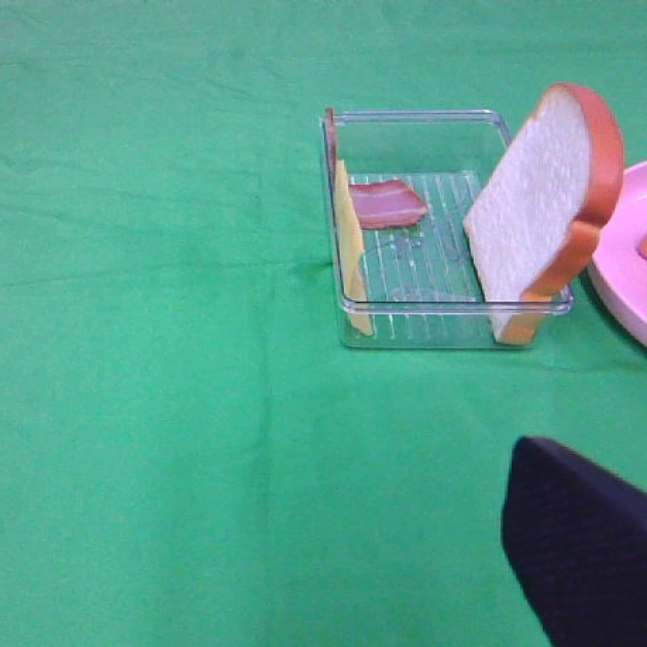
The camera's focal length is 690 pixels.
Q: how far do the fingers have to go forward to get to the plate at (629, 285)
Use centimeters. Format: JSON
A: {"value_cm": 32.9}
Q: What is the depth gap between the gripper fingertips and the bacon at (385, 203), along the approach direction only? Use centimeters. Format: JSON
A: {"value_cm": 40.8}
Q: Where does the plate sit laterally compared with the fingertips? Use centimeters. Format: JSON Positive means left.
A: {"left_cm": -26.8}
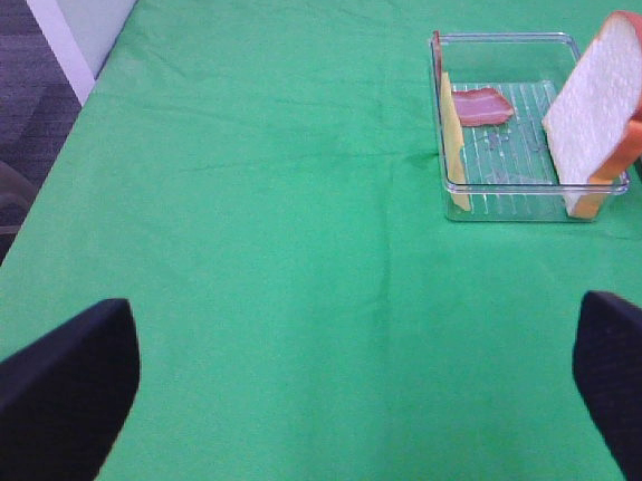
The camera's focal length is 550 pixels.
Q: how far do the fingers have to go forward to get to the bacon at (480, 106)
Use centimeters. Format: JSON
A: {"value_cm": 40.8}
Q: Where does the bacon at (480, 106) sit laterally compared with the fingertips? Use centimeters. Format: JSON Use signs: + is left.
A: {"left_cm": -12.4}
